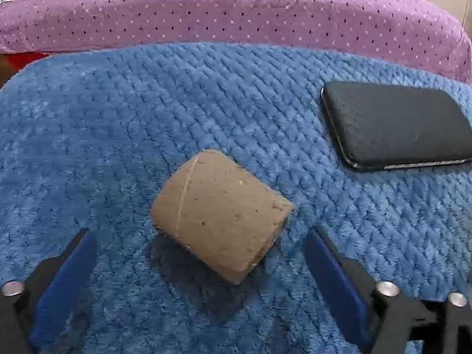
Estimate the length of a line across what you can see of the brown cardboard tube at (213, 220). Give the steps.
Real size ≈ 4.6 cm
Endpoints: (190, 251), (249, 173)
Size in pixels = √((249 - 190)² + (251 - 173)²) = 98 px
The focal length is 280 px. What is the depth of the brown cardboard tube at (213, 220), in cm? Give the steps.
Distance from the camera = focal length × real size / size in pixels = 280 × 4.6 / 98 = 13.1 cm
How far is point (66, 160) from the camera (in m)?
0.186
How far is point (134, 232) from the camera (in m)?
0.148
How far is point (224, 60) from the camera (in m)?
0.253
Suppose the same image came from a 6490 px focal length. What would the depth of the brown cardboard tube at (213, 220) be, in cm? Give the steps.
Distance from the camera = focal length × real size / size in pixels = 6490 × 4.6 / 98 = 304.6 cm
